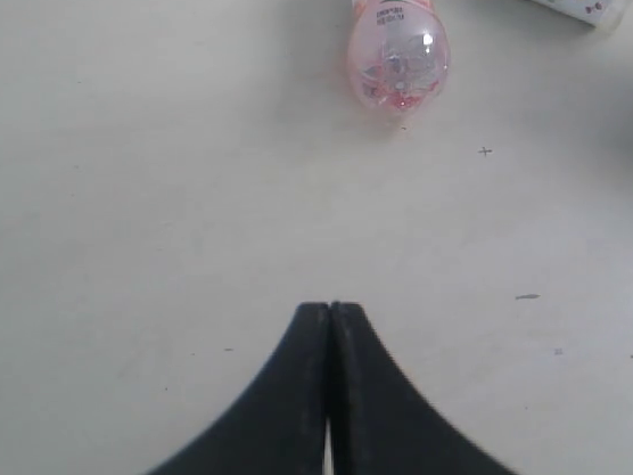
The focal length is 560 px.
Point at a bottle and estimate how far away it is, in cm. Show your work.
Location: (397, 57)
Endpoints: (352, 32), (444, 32)
Size in the image = 444 - 352 = 92 px
Real size: about 5.8 cm
Distance from the camera = focal length * real size / size in the image = 560 * 5.8 / 92 = 35.3 cm
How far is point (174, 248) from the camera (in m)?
0.31
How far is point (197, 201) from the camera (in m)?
0.33
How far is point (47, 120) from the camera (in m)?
0.36
